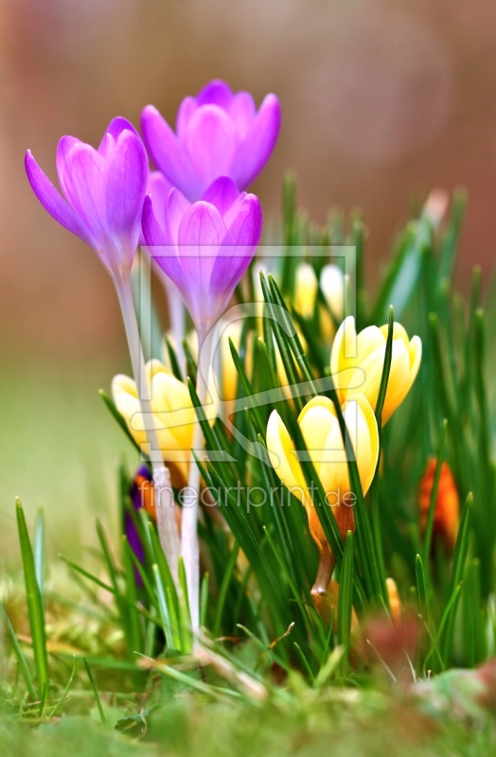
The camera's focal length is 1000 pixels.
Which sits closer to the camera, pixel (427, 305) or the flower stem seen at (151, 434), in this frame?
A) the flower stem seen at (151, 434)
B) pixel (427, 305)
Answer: A
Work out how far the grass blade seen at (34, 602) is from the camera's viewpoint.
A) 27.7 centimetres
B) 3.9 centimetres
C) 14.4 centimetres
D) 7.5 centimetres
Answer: A
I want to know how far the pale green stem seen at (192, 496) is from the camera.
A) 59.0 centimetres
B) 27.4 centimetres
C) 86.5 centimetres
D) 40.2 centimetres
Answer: B
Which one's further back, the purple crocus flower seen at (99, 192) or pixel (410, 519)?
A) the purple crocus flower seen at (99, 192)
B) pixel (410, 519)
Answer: B
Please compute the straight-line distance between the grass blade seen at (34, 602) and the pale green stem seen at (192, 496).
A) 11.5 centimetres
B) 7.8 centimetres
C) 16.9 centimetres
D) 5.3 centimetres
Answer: D
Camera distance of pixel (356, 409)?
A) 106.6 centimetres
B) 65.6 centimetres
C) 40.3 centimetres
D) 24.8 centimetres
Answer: D
